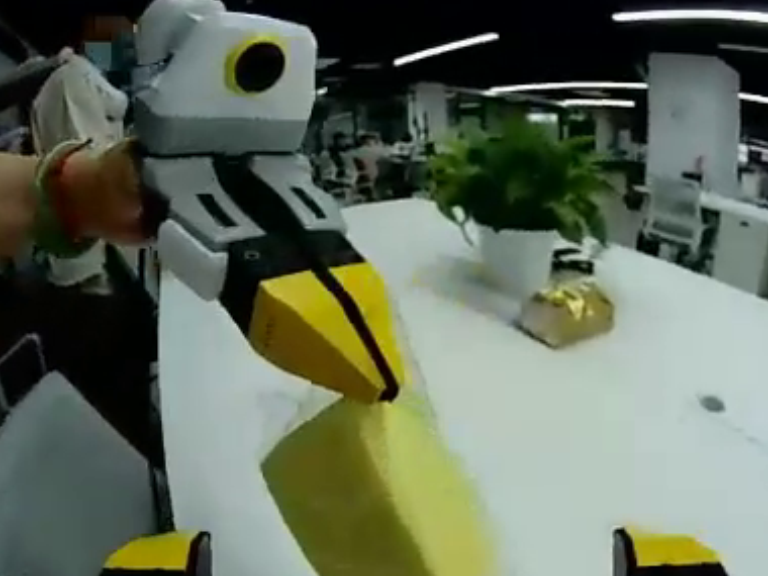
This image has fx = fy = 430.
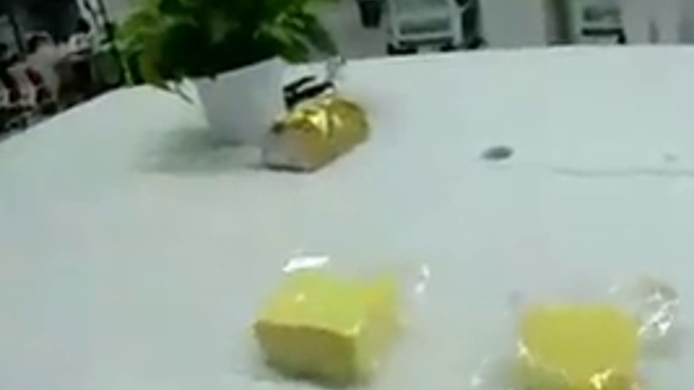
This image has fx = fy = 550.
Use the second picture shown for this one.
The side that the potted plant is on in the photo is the left.
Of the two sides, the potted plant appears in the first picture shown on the right.
